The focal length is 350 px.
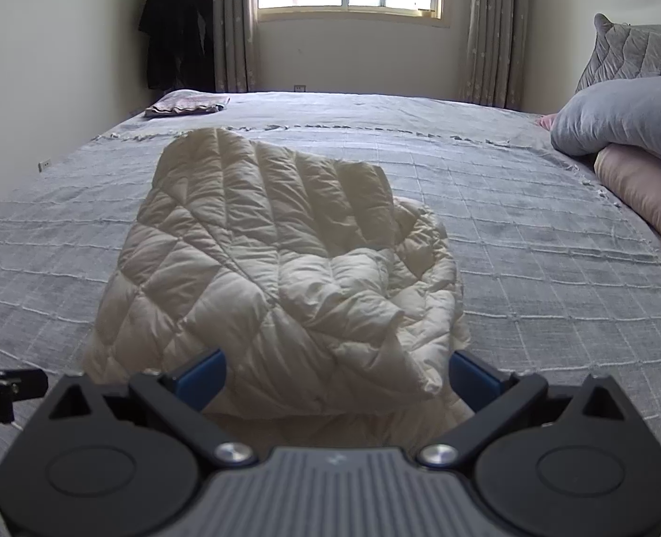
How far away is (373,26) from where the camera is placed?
2021mm

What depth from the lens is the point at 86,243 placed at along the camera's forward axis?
419 mm

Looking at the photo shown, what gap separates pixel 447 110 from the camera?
1209 mm

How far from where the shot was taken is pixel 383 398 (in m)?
0.152

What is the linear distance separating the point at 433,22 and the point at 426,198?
7.321 ft

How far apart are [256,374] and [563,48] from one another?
2.406 meters

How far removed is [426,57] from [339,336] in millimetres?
2556

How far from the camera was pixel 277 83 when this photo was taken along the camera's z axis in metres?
2.287

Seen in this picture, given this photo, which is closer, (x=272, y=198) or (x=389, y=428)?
(x=389, y=428)

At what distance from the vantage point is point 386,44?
81.96 inches

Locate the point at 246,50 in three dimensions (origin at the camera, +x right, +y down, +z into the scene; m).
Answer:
(-0.584, -1.506, 2.032)

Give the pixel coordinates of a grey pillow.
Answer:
(638, 116)

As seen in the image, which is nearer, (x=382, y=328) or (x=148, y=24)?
(x=382, y=328)

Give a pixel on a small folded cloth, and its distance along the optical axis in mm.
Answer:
[188,104], 1144 mm

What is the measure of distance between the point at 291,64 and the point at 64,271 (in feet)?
7.720

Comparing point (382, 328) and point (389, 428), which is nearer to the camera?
point (382, 328)

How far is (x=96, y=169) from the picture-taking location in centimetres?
67.6

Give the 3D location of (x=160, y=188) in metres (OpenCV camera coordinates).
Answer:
(-0.162, -0.076, 0.300)

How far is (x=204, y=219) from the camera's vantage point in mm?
236
